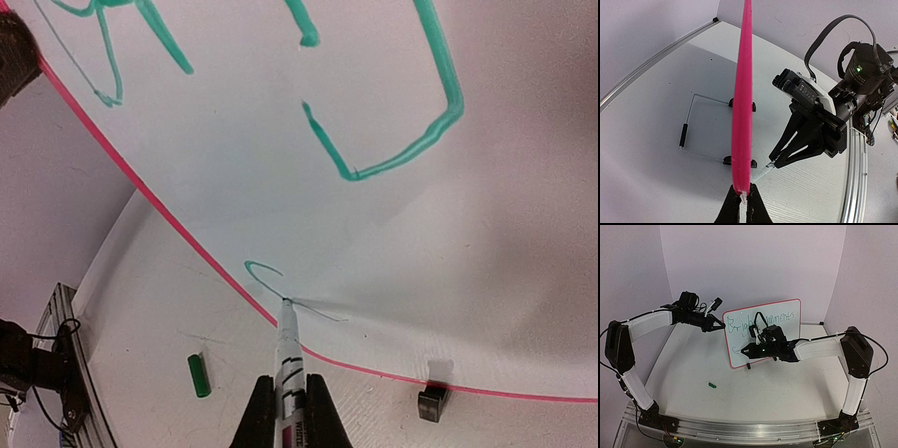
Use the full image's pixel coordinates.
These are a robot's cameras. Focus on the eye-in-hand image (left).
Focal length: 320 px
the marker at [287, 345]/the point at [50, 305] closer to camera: The marker at [287, 345]
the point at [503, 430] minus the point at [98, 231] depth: -0.394 m
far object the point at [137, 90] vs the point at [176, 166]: The point at [176, 166]
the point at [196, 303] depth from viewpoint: 0.329 m
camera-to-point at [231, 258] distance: 0.136 m
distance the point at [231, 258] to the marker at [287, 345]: 0.046 m
